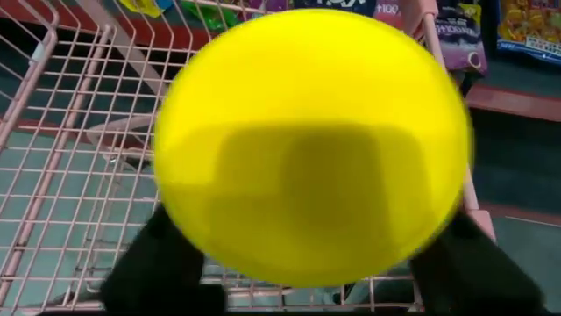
| measured depth of point (x=529, y=18) | 492 millimetres |
| point (x=458, y=65)–point (x=529, y=18) distance | 173 millimetres |
| estimated depth of point (x=472, y=50) | 473 millimetres |
